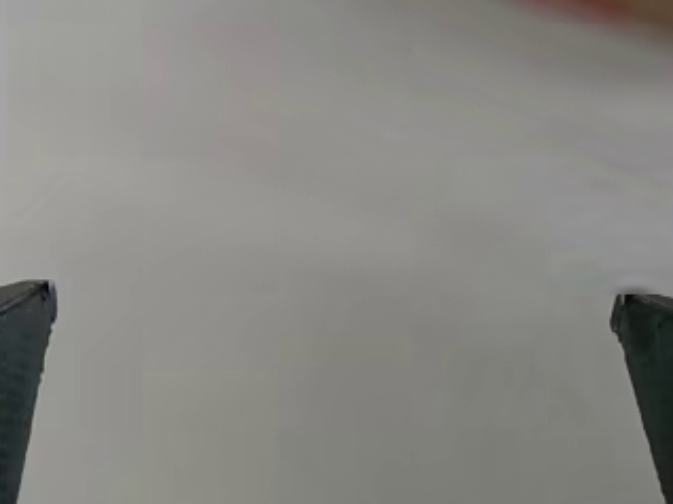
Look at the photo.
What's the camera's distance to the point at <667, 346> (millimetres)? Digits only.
92
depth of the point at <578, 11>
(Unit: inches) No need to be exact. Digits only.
12
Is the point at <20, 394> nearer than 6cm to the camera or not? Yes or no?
No
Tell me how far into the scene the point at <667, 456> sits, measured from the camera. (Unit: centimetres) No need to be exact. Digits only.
9
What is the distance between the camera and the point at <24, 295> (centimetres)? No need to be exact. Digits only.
9
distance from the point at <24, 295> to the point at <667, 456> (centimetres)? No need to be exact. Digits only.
7
